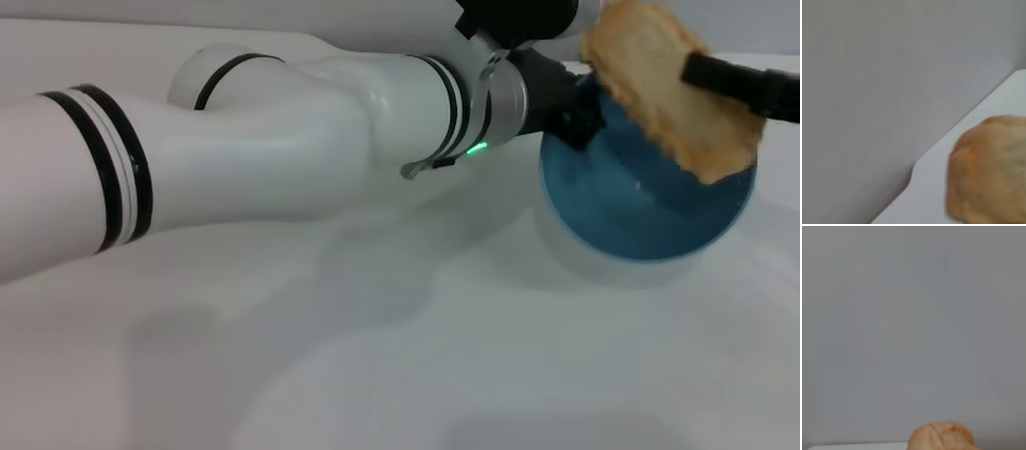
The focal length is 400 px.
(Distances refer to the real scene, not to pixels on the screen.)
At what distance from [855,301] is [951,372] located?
14.7cm

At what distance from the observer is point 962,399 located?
512 mm

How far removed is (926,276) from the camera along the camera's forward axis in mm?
412

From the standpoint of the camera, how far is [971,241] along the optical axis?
1.191 feet

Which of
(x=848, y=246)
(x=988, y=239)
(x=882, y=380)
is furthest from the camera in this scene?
(x=882, y=380)

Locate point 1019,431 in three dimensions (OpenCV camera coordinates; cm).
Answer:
(12.8, 11.4, 50.2)

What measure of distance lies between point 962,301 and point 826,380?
31.4 centimetres

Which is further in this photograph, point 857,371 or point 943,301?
point 857,371

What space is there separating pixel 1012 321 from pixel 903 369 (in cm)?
17.6

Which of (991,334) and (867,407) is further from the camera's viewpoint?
(867,407)

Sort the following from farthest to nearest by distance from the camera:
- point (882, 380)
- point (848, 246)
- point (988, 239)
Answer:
1. point (882, 380)
2. point (848, 246)
3. point (988, 239)

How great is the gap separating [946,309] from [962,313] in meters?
0.017

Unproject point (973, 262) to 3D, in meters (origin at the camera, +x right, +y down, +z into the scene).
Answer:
(0.056, -0.071, 0.377)

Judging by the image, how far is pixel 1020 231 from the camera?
1.107 feet

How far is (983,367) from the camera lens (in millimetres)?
458

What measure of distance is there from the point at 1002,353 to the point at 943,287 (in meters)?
0.096

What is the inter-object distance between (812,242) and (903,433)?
337 millimetres

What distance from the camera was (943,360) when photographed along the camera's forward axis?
48.1cm

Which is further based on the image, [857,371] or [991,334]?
[857,371]

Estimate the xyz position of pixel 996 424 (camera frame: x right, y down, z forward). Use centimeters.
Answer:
(10.3, 10.9, 51.5)

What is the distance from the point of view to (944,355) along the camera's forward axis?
0.475 metres

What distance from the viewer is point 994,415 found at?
1.656 feet

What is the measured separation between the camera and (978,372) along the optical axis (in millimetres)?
468
